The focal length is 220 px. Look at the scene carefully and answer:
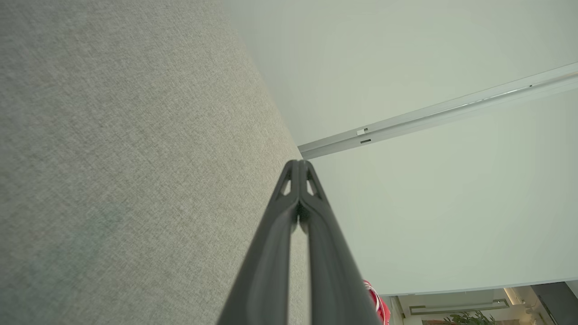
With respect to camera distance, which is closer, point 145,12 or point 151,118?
point 151,118

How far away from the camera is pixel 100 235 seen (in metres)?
0.12

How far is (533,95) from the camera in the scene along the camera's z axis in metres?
0.56

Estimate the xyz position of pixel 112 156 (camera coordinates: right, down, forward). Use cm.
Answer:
(-11.2, 0.2, 13.4)

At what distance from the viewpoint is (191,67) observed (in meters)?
0.22

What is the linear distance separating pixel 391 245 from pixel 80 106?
1158 millimetres

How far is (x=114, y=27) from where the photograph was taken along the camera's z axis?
0.15m

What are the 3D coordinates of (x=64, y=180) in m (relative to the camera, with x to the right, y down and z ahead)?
(-0.120, 0.015, 0.111)

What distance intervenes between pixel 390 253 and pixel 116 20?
48.00 inches

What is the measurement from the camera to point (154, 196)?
15.2cm

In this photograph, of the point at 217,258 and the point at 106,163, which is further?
the point at 217,258

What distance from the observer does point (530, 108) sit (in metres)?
0.59

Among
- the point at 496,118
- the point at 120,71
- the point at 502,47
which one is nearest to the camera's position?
the point at 120,71

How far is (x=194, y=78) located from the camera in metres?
0.22

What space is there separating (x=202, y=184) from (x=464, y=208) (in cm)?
99.5

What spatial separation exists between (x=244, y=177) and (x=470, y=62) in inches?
26.19

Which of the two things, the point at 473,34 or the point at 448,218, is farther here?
the point at 448,218

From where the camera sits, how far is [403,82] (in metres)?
0.63

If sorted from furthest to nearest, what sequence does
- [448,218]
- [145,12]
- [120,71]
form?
1. [448,218]
2. [145,12]
3. [120,71]

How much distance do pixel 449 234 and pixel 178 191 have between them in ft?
3.64

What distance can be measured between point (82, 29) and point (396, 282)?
1.47 meters

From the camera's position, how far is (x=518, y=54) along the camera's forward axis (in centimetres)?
52.5

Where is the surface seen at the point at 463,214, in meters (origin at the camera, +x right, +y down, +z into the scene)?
(0.678, 0.240, 0.841)
